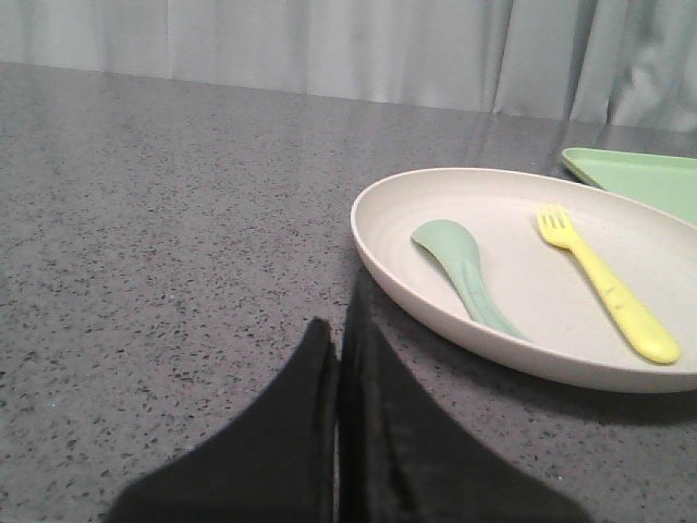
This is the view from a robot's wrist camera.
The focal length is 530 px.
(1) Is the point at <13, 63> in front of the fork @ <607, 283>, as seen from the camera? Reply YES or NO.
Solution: NO
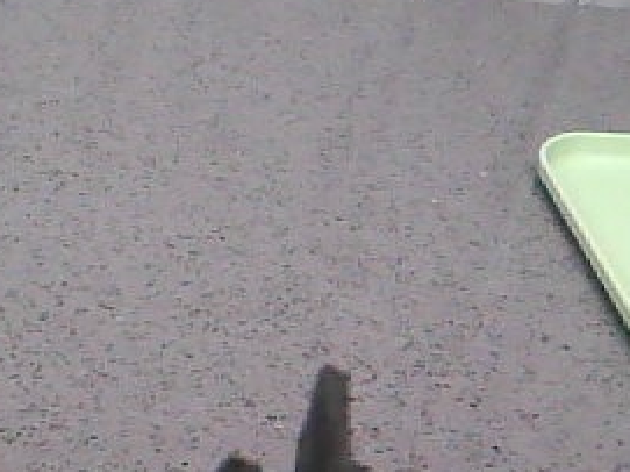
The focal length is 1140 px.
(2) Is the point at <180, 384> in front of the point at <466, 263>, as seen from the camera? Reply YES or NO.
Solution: YES
